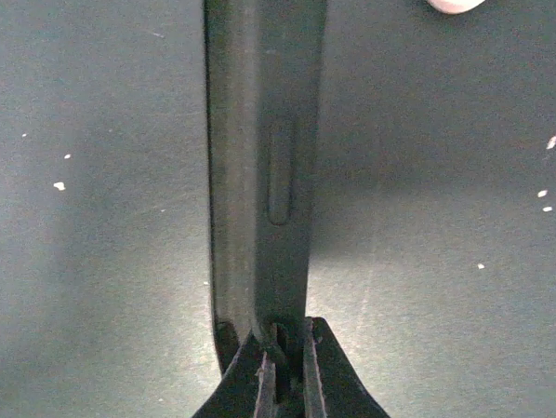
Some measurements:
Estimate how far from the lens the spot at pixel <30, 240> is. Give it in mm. 216
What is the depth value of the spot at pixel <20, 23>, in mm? 201
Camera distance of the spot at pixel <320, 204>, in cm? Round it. 17
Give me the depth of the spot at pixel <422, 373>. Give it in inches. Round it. 7
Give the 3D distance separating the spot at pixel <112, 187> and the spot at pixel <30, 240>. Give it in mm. 68
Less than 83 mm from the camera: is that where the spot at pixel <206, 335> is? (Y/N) N
